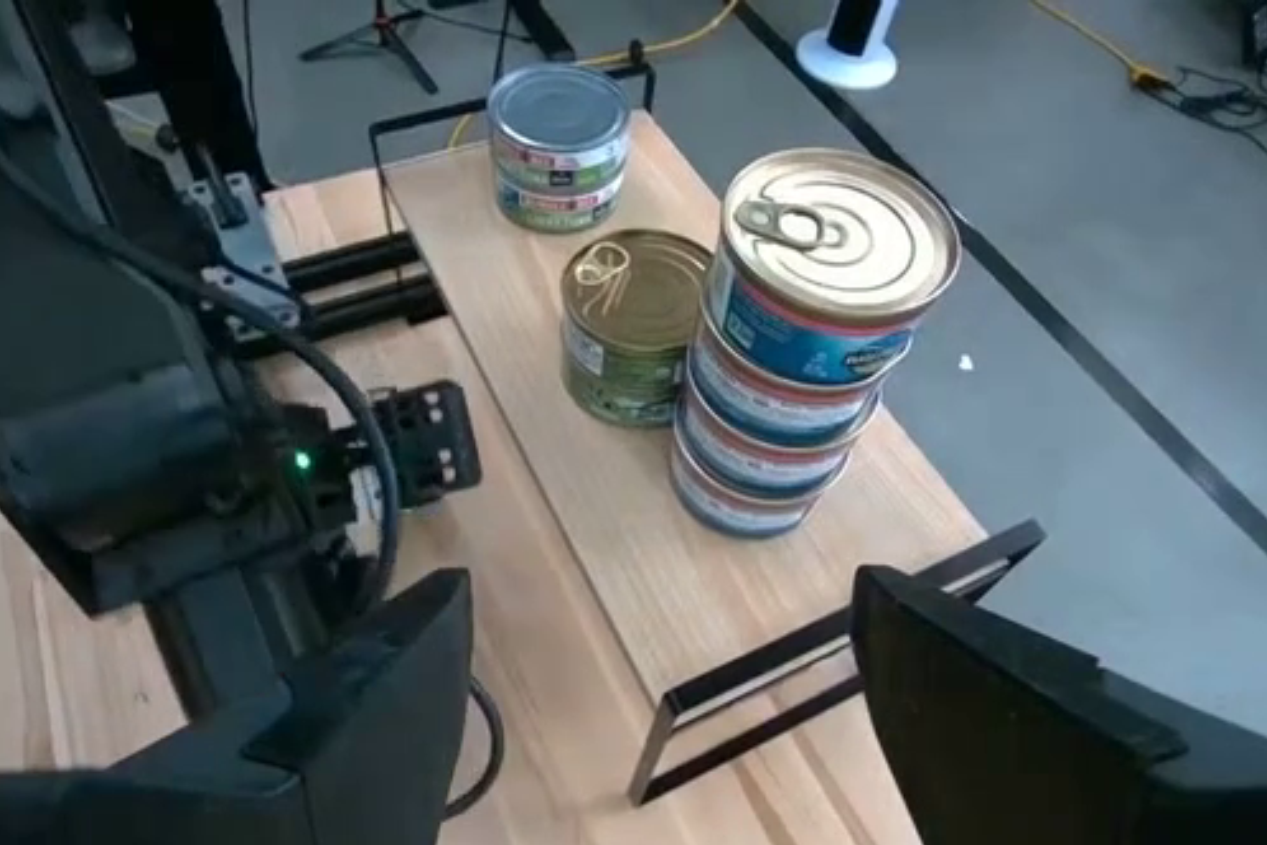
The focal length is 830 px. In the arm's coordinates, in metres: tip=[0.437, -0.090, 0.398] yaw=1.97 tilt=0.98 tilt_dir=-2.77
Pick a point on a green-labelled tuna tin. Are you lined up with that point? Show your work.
Green-labelled tuna tin: at (634, 278)
Spot straight below the gripper: below the image
Error right in the image ~ 0.016 m
Error up in the image ~ 0.271 m
Image right, in the arm's axes = (cos(yaw), sin(yaw)) = (cos(1.97), sin(1.97)) = (-0.389, 0.921)
Image up, in the arm's axes = (-sin(yaw), cos(yaw)) = (-0.921, -0.389)
Move = error right * image right + error up * image up = 0.016 * (-0.389, 0.921) + 0.271 * (-0.921, -0.389) = (-0.256, -0.091) m
Target = tip + move = (0.437, -0.090) + (-0.256, -0.091) = (0.181, -0.181) m
Distance to move = sqrt((-0.256)**2 + (-0.091)**2) = 0.272 m
Lined up (within 0.02 m)? 0.272 >= 0.02, so no
